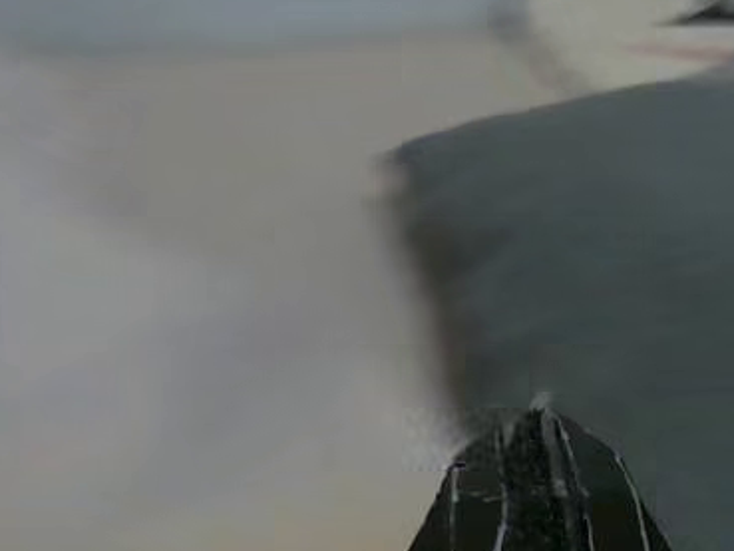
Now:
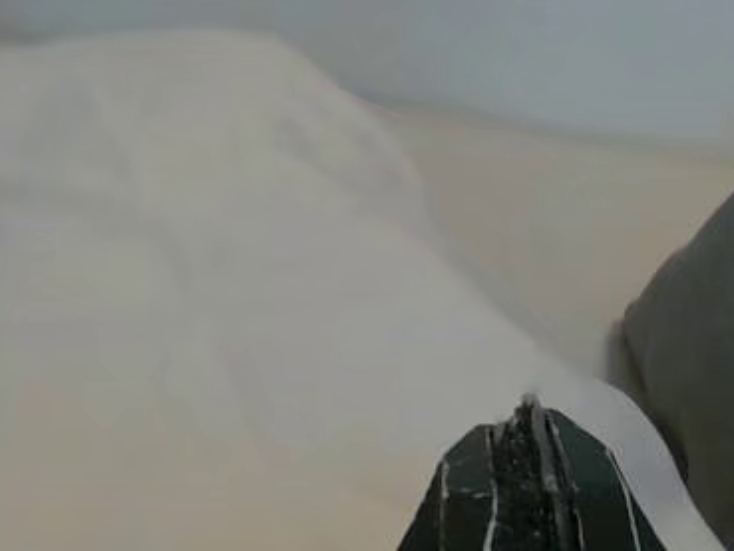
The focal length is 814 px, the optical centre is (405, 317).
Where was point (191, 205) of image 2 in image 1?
out of view
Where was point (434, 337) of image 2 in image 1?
[46, 266]
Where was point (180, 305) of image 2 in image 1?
out of view
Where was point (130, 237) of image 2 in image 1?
out of view
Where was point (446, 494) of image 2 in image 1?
on the gripper
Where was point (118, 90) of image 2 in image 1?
out of view
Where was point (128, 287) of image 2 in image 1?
out of view
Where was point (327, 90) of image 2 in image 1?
out of view
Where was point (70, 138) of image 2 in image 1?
out of view
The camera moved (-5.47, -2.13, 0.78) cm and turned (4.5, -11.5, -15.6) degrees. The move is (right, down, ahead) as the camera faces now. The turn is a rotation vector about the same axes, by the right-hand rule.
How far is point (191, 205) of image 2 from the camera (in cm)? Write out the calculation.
Same point in image 1: out of view, so can't triangulate
Estimated depth ≈ 26.4 cm
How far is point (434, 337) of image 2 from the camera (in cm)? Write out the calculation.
Same point in image 1: (46, 266)
Lens distortion: small
Corrected for the turn = (46, 266) rotated by (-4.5, 11.5, 15.6) degrees = (243, 264)
Parallax in x = 243 - 434 = -191 px
Pixels from centre = 243 - 405 = -162 px
Depth = (focal length × move right - pixels from centre × move ahead) / parallax = (814 × (-5.47) - (-162) × 0.78) / (-191) = (-4452.58 - (-126.36)) / (-191) = -4326.22 / (-191) = 22.7 cm
